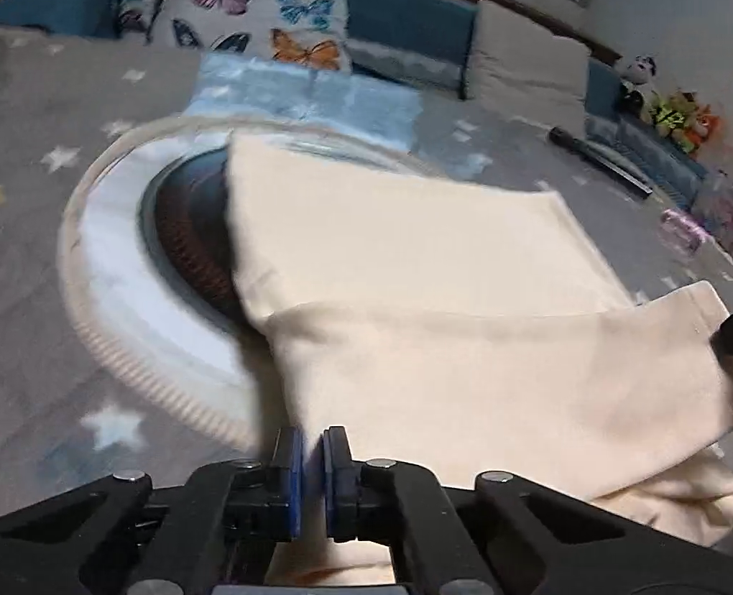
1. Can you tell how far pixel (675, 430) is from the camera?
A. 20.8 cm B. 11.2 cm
A
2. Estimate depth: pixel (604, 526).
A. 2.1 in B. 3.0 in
B
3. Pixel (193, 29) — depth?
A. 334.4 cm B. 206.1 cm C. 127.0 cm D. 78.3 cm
C
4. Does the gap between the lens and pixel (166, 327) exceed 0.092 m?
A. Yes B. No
A
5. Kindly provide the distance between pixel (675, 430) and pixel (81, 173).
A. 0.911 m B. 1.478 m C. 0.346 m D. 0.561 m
C
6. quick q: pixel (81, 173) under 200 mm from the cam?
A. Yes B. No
B
